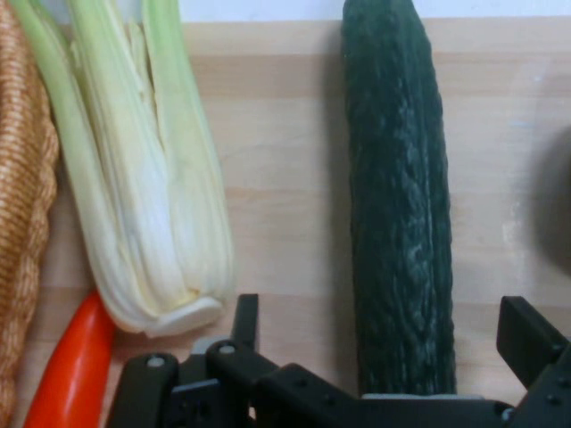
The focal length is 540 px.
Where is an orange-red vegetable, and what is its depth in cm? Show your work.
Location: (72, 375)
Edge pixels: (51, 357), (108, 368)
Size in pixels = √((108 − 51)² + (368 − 357)²) = 58 px
Actual size ≈ 2.2 cm
Depth = focal length × actual size / size in pixels = 540 × 2.2 / 58 = 20.5 cm
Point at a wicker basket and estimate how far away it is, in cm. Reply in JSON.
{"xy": [22, 224], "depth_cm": 18.3}
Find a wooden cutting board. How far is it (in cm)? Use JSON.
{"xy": [285, 134], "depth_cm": 25.4}
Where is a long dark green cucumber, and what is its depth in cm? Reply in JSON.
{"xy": [397, 205], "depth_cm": 19.6}
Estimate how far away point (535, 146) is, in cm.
23.9
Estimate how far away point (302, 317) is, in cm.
22.6
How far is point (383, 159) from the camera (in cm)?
20.3
